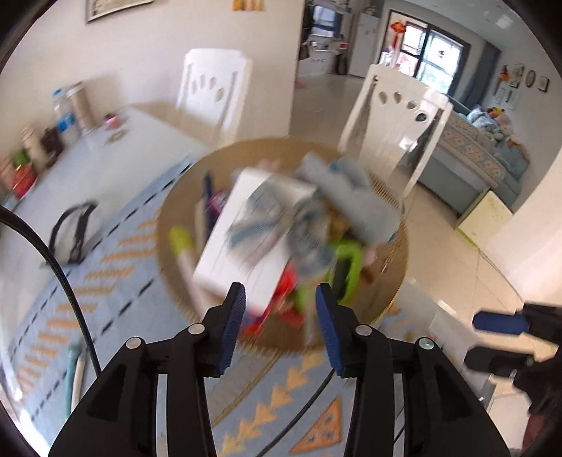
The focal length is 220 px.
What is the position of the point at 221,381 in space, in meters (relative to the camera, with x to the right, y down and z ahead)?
(-0.058, 0.149, 0.179)

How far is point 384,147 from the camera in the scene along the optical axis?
76.7cm

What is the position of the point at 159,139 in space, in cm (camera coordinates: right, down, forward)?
(-27.6, -22.3, 41.3)

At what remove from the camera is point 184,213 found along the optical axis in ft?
0.743

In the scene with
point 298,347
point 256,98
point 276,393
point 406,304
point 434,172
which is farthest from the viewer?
point 434,172

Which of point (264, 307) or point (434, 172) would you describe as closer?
point (264, 307)

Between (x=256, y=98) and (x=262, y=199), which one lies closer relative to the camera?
(x=262, y=199)

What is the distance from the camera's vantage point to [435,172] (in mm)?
1374

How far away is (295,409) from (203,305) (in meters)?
0.144

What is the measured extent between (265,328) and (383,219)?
0.151 m

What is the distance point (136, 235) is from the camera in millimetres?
265

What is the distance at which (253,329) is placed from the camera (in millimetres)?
169

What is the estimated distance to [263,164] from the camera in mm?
242

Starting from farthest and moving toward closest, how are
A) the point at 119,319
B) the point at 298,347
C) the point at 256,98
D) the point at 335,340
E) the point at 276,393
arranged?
the point at 256,98
the point at 119,319
the point at 276,393
the point at 298,347
the point at 335,340

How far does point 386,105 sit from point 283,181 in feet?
2.703

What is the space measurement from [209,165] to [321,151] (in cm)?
15.1

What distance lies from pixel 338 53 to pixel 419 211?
13.178 ft

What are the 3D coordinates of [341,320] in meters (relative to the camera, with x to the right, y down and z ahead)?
(0.027, 0.036, 0.084)

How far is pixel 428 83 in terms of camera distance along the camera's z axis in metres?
3.107

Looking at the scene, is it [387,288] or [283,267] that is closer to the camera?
[283,267]

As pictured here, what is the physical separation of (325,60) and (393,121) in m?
3.834

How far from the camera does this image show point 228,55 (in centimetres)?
41.2

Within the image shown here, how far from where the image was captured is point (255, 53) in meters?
0.876
